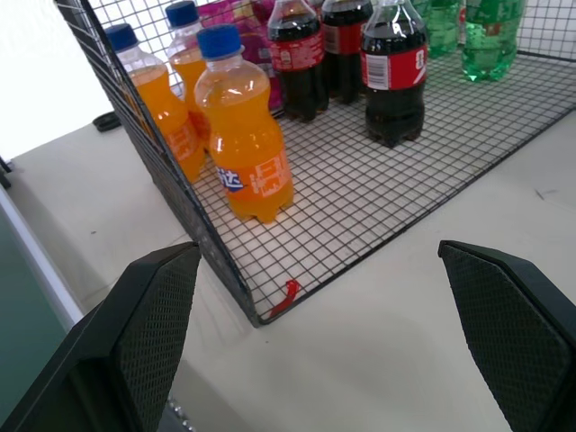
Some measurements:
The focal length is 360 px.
How much more depth does point <328, 101> have than point <488, 285>?

36.0cm

Need to know the nearer one: point <336, 73> or point <279, 235>.

Point <279, 235>

Please tell me whether point <553, 358> or point <420, 103> is farther from the camera.

Point <420, 103>

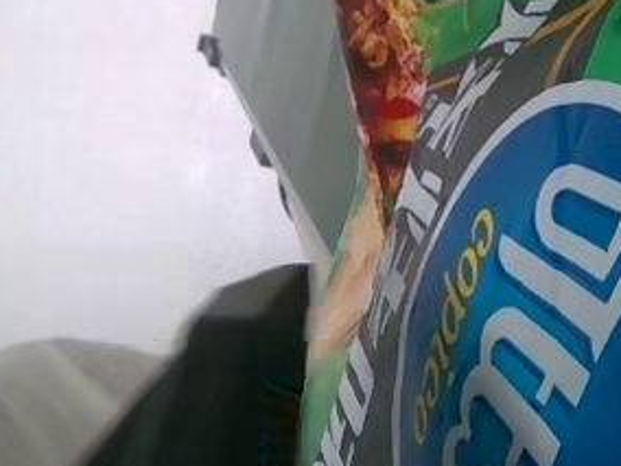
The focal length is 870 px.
Need to know the nearer one: point <589, 359> or point <440, 95>.

Point <589, 359>

Please tell me whether point <95, 3> or point <565, 162> is farther from the camera.

Point <95, 3>

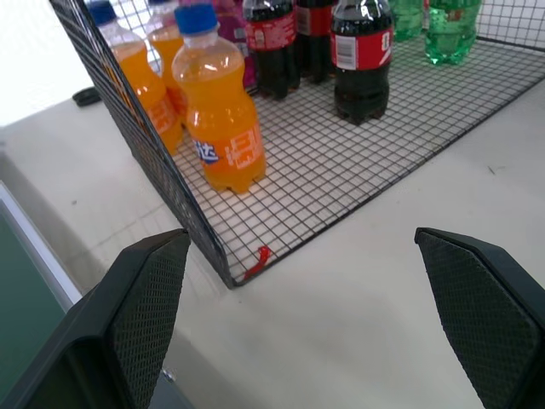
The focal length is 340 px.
Need to know the nearer one: point <278, 113> or point <218, 336>.

Point <218, 336>

Please tell me whether point <410, 130> or point <197, 300> is farther from the camera.

Point <410, 130>

